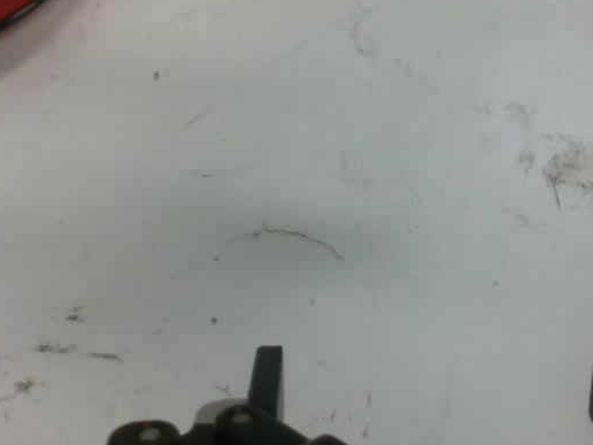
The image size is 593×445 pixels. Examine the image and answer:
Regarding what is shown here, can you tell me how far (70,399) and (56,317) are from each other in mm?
46

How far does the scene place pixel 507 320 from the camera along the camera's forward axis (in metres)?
0.38

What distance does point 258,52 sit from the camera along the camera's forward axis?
431mm

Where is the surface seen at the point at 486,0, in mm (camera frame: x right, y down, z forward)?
(117, -137, 432)

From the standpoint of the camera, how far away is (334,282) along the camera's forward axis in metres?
0.39

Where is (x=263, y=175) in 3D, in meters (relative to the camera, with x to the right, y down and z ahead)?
(-0.019, -0.028, 0.411)

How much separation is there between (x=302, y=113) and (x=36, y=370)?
21.1cm

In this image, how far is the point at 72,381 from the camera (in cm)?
38.6

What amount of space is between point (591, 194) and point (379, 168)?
122 mm

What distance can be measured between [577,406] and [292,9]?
28.5 cm

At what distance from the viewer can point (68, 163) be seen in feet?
1.38

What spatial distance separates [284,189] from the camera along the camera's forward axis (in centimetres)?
40.8

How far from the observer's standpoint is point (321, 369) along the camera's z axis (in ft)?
1.25

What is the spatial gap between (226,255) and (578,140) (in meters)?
0.22

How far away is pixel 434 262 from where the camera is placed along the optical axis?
1.287 ft

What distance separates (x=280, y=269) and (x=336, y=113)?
101 mm

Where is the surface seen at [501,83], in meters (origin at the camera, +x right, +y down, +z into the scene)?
(0.123, -0.083, 0.418)

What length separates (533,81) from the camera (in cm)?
41.7
